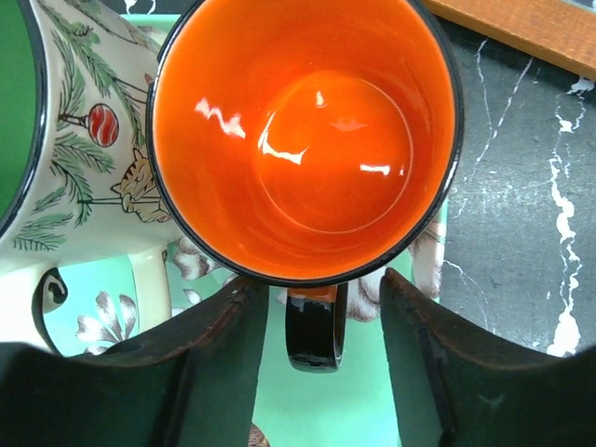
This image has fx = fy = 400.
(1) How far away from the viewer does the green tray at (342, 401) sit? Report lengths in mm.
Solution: 195 mm
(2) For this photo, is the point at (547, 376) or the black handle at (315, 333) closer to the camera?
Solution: The point at (547, 376)
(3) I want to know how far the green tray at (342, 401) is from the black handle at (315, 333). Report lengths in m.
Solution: 0.092 m
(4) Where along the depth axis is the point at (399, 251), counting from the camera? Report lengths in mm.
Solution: 100 mm
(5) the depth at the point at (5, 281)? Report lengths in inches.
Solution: 4.7 in
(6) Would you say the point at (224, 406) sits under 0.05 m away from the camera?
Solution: No
